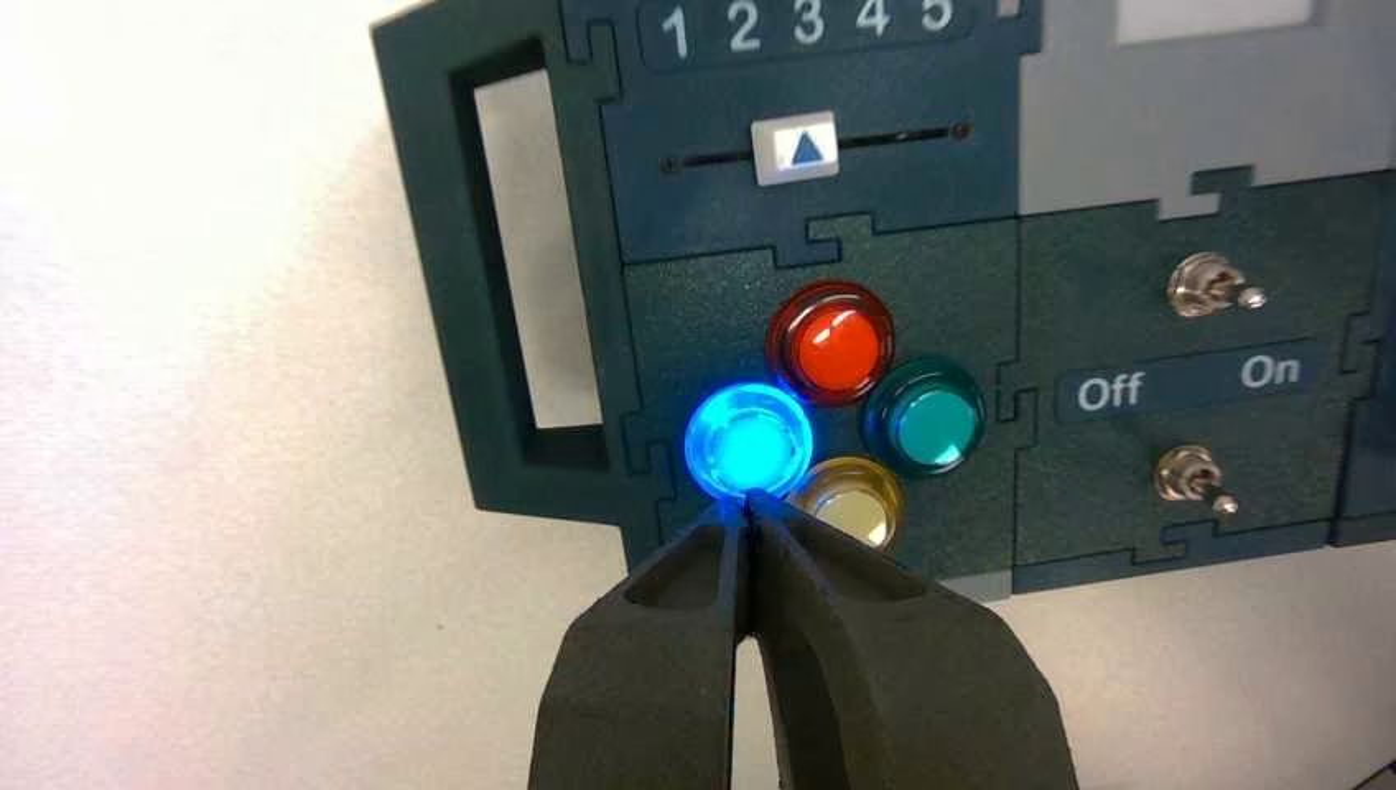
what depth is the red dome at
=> 17.1 centimetres
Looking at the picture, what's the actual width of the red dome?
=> 3.0 centimetres
